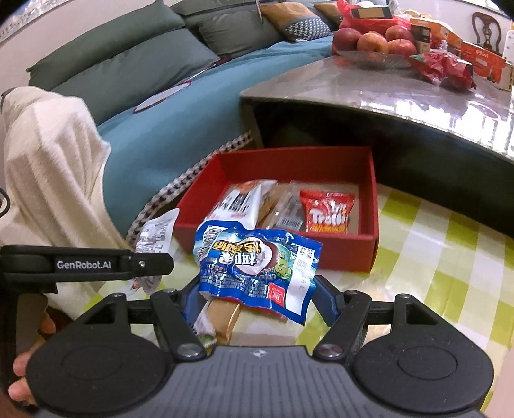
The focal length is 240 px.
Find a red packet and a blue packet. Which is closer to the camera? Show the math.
Red packet: pixel (327, 209), depth ≈ 32.1 cm
Blue packet: pixel (266, 269), depth ≈ 12.9 cm
Compare the depths: 12.9 < 32.1
Closer: blue packet
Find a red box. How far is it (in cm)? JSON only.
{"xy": [307, 164], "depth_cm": 40.1}
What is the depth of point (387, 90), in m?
0.32
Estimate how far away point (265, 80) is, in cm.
50.6
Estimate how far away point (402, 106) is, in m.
0.27
